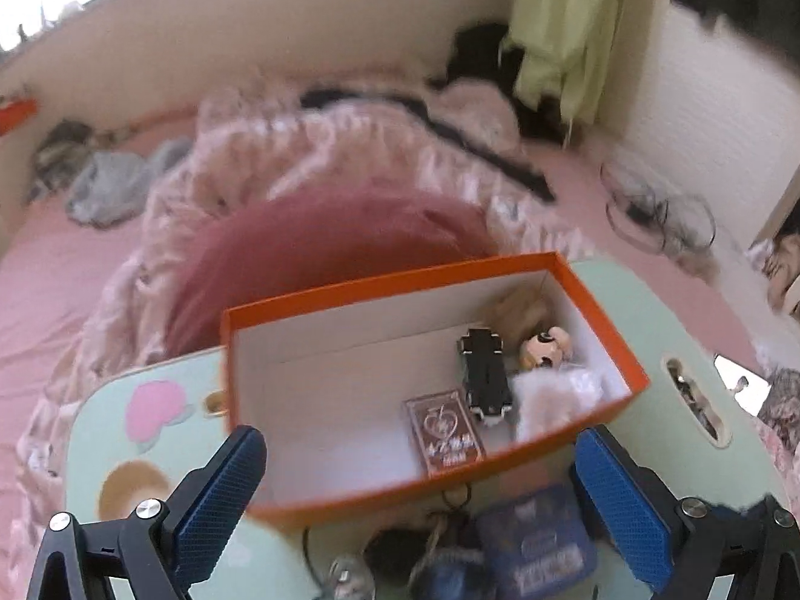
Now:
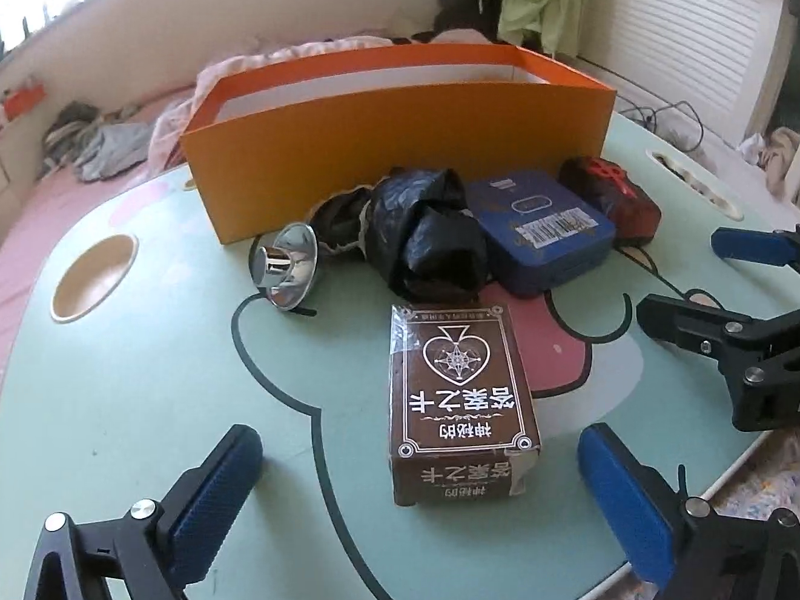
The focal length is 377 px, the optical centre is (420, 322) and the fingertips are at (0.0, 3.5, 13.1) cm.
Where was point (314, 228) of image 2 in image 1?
[370, 567]
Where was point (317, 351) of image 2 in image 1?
out of view
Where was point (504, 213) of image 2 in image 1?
[512, 555]
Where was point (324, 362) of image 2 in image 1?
out of view
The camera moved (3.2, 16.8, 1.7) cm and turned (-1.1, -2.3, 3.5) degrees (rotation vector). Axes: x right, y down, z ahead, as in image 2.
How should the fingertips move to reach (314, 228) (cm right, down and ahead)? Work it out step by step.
Same point in image 1: (370, 567)
Lens distortion: too large to triangulate
Depth ≈ 14.8 cm
Right of the camera ≈ -4.4 cm
Down from the camera ≈ -3.8 cm
From the fingertips = (right, down, depth) − fingertips = (-4.4, -3.8, 14.8) − (0.0, 3.5, 13.1) = (-4.4, -7.3, 1.7) cm
Would closing now pinch that exact spot? no
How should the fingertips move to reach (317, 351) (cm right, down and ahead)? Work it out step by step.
Same point in image 1: out of view, so can't triangulate
Depth ≈ 13.8 cm
Right of the camera = (x − centre x) × depth ÷ focal length = (317 − 420) × 13.8 ÷ 377 = -3.8 cm
Down from the camera = (y − centre y) × depth ÷ focal length = (351 − 322) × 13.8 ÷ 377 = 1.1 cm
From the fingertips = (right, down, depth) − fingertips = (-3.8, 1.1, 13.8) − (0.0, 3.5, 13.1) = (-3.8, -2.4, 0.7) cm
Would closing now pinch that exact spot? no
